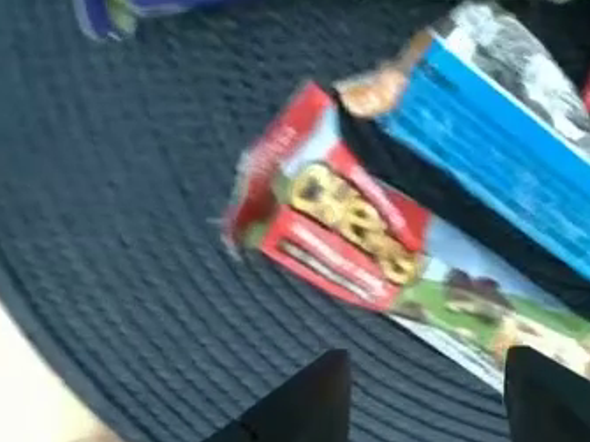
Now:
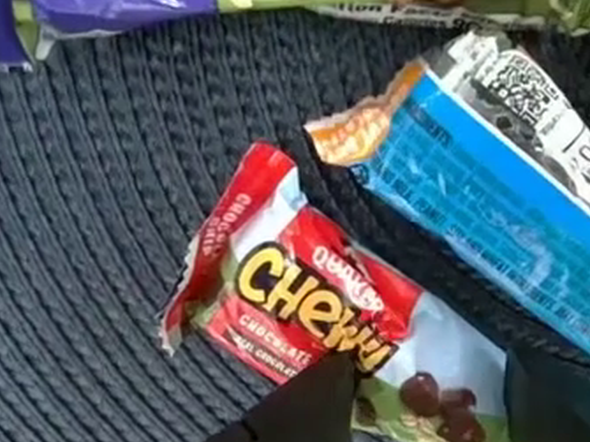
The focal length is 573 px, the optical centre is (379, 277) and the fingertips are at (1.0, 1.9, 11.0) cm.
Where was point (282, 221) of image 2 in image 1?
[323, 148]
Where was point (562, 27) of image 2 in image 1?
out of view
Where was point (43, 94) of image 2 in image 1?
[123, 66]
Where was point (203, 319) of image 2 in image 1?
[258, 239]
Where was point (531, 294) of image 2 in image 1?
[524, 217]
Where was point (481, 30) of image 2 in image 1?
[477, 0]
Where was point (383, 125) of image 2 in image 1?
[400, 82]
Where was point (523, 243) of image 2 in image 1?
[517, 174]
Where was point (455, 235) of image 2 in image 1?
[460, 169]
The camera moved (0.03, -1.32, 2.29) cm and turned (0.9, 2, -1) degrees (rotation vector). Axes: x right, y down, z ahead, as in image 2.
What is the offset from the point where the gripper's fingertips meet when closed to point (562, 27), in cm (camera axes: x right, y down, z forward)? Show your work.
In image 1: out of view, so can't triangulate
Depth: about 9.5 cm
Right of the camera = (x - centre x) * depth / focal length = (562 - 379) * 9.5 / 573 = 3.0 cm
Down from the camera = (y - centre y) * depth / focal length = (27 - 277) * 9.5 / 573 = -4.1 cm
From the fingertips = (right, down, depth) - fingertips = (3.0, -4.1, 9.5) - (1.0, 1.9, 11.0) = (2.0, -6.0, -1.5) cm
Between the fingers? no
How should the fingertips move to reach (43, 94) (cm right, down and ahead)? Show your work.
In image 1: (123, 66)
Lens distortion: small
With the camera's turn undone = (123, 66) rotated by (-0.9, -2, 1) degrees = (104, 68)
Disparity in x = 104 - 43 = 61 px
Pixels from centre = 104 - 379 = -275 px
Depth = (focal length * move right - pixels from centre * move ahead) / disparity = (573 * 0.03 - (-275) * 2.29) / 61 = (17.19 - (-629.75)) / 61 = 646.94 / 61 = 10.6 cm
Right of the camera = (x - centre x) * depth / focal length = (43 - 379) * 10.6 / 573 = -6.2 cm
Down from the camera = (y - centre y) * depth / focal length = (94 - 277) * 10.6 / 573 = -3.4 cm
From the fingertips = (right, down, depth) - fingertips = (-6.2, -3.4, 10.6) - (1.0, 1.9, 11.0) = (-7.2, -5.3, -0.4) cm
Between the fingers? no
